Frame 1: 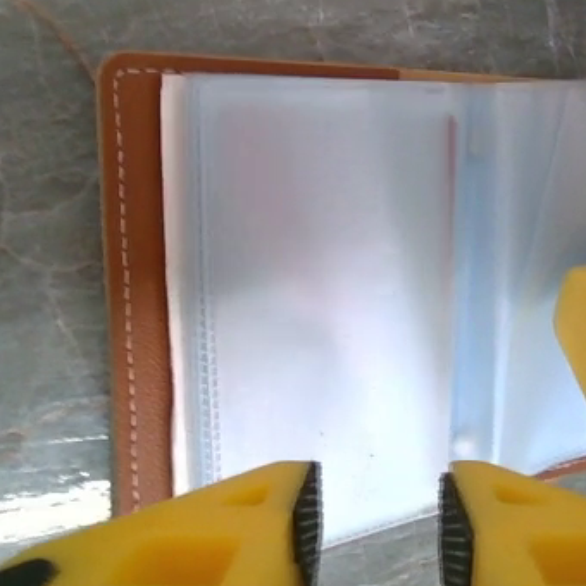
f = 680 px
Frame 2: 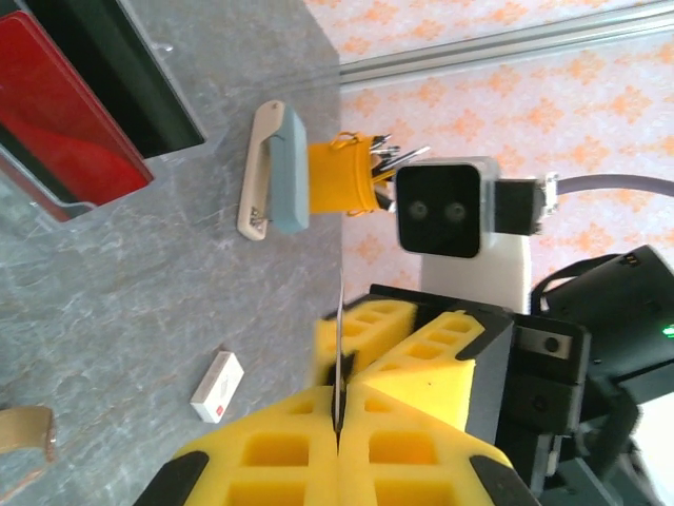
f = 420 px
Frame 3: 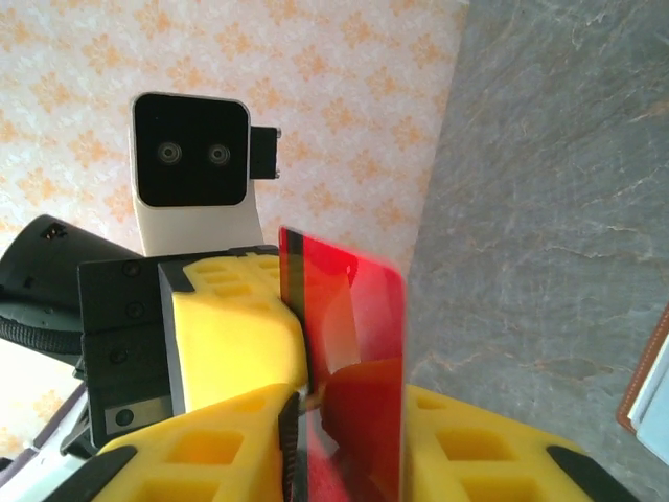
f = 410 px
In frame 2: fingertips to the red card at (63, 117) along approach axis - 11.9 centimeters
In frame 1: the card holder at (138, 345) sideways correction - Left 4.5 centimeters
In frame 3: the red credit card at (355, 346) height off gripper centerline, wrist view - Up 2.4 centimeters
